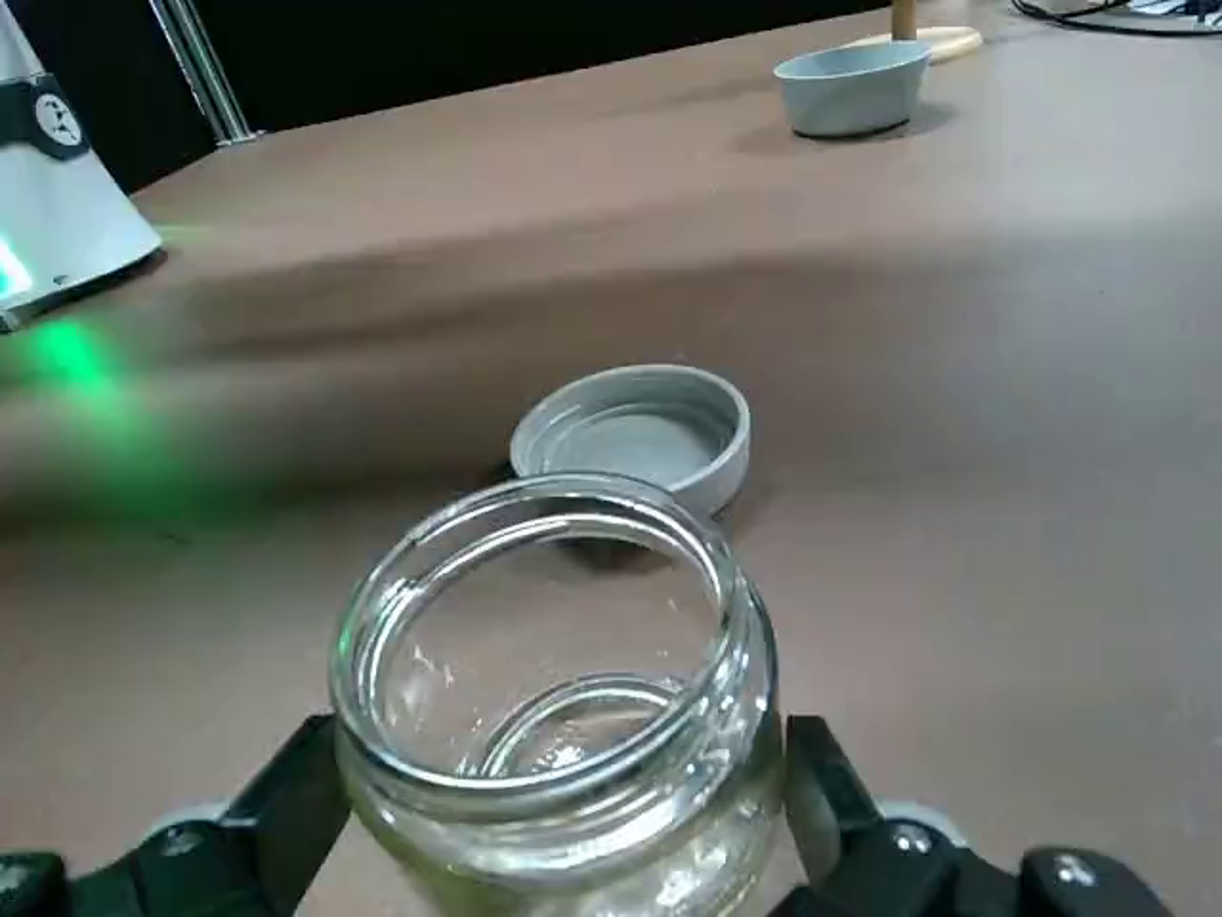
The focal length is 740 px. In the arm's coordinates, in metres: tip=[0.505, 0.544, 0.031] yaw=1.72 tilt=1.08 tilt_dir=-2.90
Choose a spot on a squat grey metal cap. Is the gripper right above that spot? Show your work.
Squat grey metal cap: at (663, 425)
Spot straight below the gripper: (600, 800)
Offset right in the picture: about 0.024 m
Offset up in the picture: about 0.141 m
Picture right, in the arm's axes = (cos(yaw), sin(yaw)) = (cos(1.72), sin(1.72)) = (-0.149, 0.989)
Picture up, in the arm's axes = (-sin(yaw), cos(yaw)) = (-0.989, -0.149)
Move = offset right * picture right + offset up * picture up = 0.024 * (-0.149, 0.989) + 0.141 * (-0.989, -0.149) = (-0.143, 0.003) m
Goal = tip + move = (0.505, 0.544) + (-0.143, 0.003) = (0.362, 0.547) m
Distance to move = sqrt((-0.143)^2 + 0.003^2) = 0.143 m
Lined up (within 0.02 m)? 0.143 >= 0.02, so no
